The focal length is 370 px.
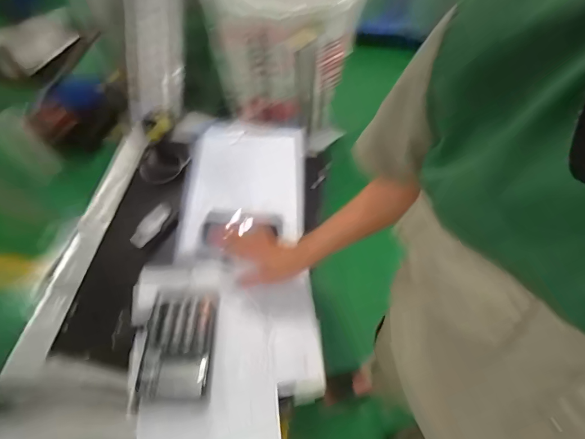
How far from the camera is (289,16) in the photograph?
1.122 m

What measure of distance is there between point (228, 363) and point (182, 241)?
0.823 feet

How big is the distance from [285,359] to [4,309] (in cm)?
177.7

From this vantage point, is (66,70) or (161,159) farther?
(66,70)

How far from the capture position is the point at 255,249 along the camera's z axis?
59.4 cm

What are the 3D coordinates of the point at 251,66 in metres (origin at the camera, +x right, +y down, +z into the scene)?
(-0.149, -0.547, 1.313)

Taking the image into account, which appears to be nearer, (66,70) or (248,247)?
(248,247)

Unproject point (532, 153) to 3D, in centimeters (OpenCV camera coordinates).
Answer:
(12.9, -3.5, 19.7)

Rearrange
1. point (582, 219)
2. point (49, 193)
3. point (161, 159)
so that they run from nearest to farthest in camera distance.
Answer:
point (582, 219) < point (161, 159) < point (49, 193)

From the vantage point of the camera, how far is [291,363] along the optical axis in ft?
2.014

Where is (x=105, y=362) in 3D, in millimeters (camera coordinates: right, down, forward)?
(-313, 239, 611)

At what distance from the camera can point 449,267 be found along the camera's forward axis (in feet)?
0.837

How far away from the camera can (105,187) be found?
4.534 feet

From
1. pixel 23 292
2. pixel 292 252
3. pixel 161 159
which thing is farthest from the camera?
pixel 23 292

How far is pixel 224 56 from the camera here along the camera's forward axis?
4.143ft

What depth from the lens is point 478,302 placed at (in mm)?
237

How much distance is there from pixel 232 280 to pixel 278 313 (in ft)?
0.320

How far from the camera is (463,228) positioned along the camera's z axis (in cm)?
24.4

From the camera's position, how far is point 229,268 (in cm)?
63.9

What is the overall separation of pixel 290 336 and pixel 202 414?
0.589 ft

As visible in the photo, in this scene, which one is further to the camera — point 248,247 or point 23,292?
point 23,292

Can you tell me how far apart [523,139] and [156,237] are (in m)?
0.624

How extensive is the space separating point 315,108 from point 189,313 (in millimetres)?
989
